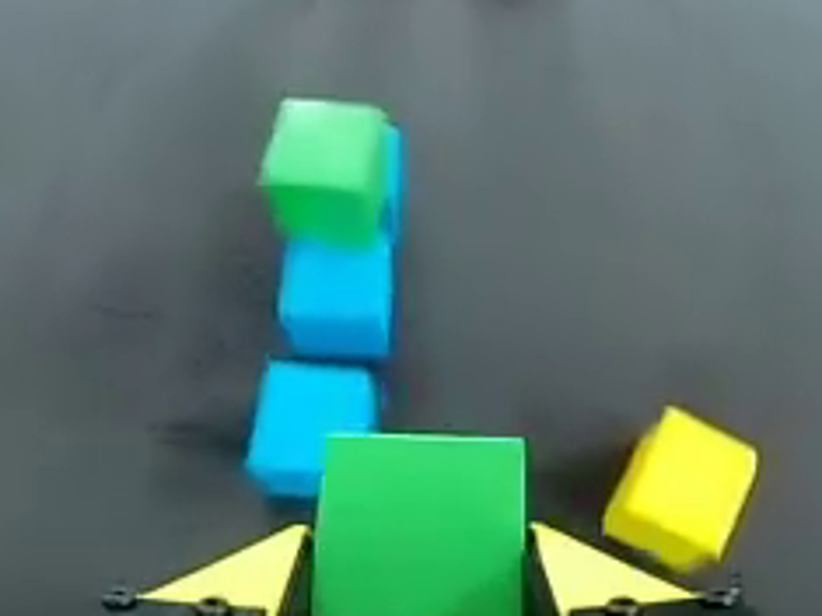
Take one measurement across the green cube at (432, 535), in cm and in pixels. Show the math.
Actual span ≈ 3.1 cm
Endpoints: (316, 535), (526, 535)
Span in the image = 526 − 316 = 210 px
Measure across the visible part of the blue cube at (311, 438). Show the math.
Actual span ≈ 3.8 cm
Endpoints: (299, 499), (326, 365)
Span in the image = √((326 − 299)² + (499 − 365)²) = 137 px
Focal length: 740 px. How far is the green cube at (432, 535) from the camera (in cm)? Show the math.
Depth = focal length × actual span / span in the image = 740 × 3.1 / 210 = 10.9 cm
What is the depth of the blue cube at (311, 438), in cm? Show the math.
Depth = focal length × actual span / span in the image = 740 × 3.8 / 137 = 20.5 cm
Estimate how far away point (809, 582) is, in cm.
18.9
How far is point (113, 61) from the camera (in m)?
0.31
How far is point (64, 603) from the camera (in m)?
0.19
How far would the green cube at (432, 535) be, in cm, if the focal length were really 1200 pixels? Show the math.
Depth = focal length × actual span / span in the image = 1200 × 3.1 / 210 = 17.7 cm
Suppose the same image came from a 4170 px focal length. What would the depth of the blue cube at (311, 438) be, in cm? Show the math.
Depth = focal length × actual span / span in the image = 4170 × 3.8 / 137 = 115.7 cm
